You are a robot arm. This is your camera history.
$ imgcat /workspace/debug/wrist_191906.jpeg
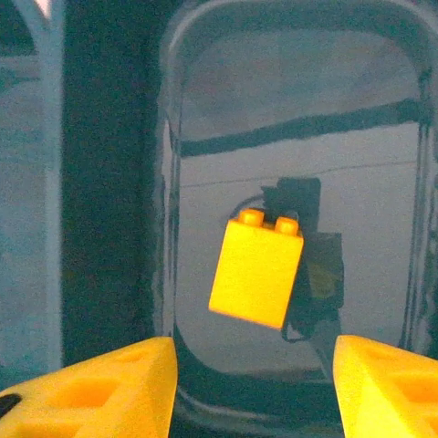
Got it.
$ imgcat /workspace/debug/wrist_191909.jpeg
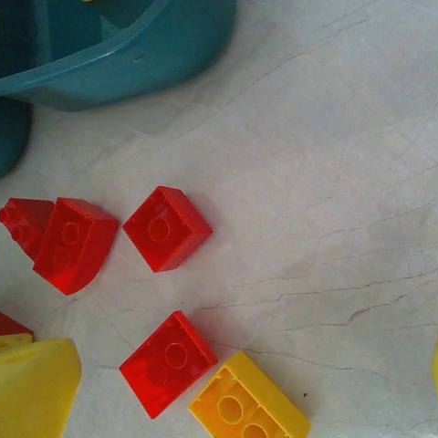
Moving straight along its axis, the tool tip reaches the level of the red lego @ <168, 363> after 5.9 centimeters.
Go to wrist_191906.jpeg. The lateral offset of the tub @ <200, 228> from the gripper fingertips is 2.6 centimeters to the left.
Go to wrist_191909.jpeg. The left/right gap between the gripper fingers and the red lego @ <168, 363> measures 4.1 centimeters to the left.
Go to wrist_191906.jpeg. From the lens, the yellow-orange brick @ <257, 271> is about 14.6 centimeters away.
